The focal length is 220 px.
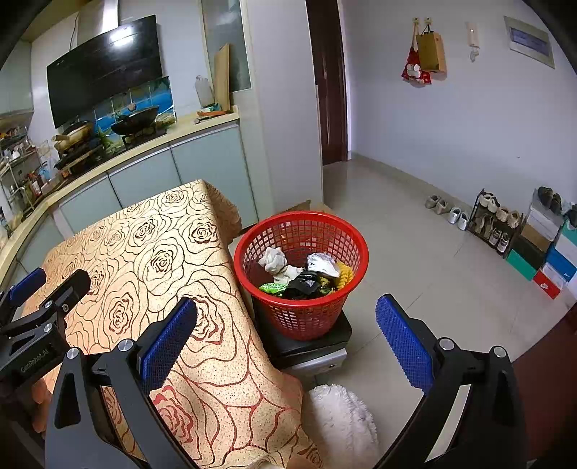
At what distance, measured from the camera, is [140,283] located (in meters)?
0.307

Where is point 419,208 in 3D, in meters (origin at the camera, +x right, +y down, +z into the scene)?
(1.061, -0.228, 1.531)

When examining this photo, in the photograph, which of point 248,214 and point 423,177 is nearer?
point 248,214

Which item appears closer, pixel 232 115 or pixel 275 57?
pixel 275 57

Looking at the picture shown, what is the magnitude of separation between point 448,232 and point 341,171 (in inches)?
48.26

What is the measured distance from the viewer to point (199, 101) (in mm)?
1310

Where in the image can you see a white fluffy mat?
[343, 419]

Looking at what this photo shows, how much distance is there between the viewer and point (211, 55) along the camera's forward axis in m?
1.063

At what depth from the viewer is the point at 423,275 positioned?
1055 mm

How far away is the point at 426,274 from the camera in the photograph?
1056mm

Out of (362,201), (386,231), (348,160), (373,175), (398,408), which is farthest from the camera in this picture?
(348,160)

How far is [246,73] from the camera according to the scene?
78.6 centimetres

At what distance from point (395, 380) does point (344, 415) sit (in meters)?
0.648

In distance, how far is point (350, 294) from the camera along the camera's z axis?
1.038m

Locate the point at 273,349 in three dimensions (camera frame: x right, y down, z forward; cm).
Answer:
(-2.6, 22.6, 40.4)

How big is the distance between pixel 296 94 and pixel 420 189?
1470 millimetres

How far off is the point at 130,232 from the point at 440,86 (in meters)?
2.017

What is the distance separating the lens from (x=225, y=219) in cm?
71.4
